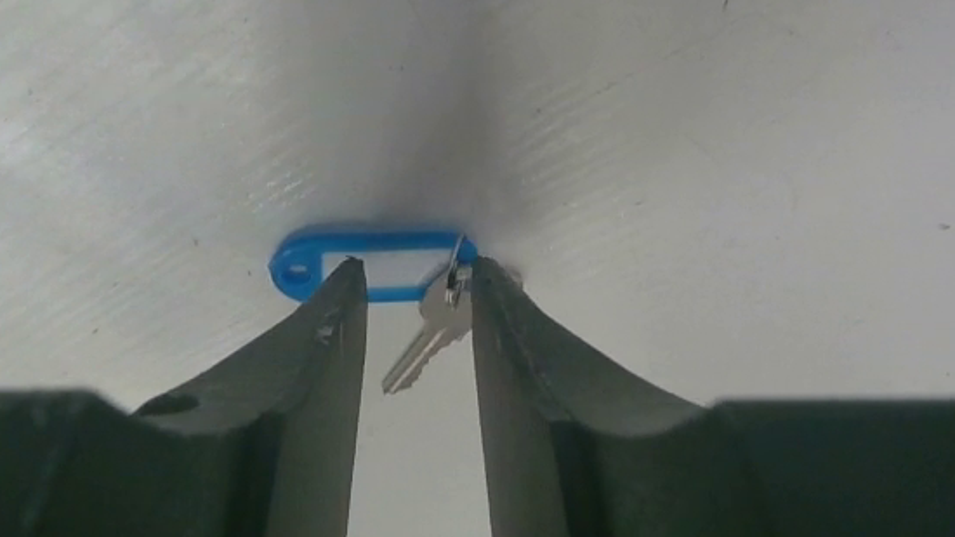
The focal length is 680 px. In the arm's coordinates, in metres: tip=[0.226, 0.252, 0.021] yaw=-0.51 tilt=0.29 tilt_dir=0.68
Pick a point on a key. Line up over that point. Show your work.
Key: at (447, 322)
Where the gripper would land: (414, 248)
Offset right in the picture ≈ 0.009 m
Offset up in the picture ≈ -0.028 m
Picture right, in the arm's axes = (cos(yaw), sin(yaw)) = (cos(-0.51), sin(-0.51)) = (0.873, -0.488)
Picture up, in the arm's axes = (-sin(yaw), cos(yaw)) = (0.488, 0.873)
Move = offset right × picture right + offset up × picture up = 0.009 × (0.873, -0.488) + (-0.028) × (0.488, 0.873) = (-0.006, -0.029) m
New position = tip + move = (0.226, 0.252) + (-0.006, -0.029) = (0.220, 0.223) m
Length of the move = √((-0.006)² + (-0.029)²) = 0.030 m
Lined up before moving (within 0.02 m)? 0.030 ≥ 0.02, so no
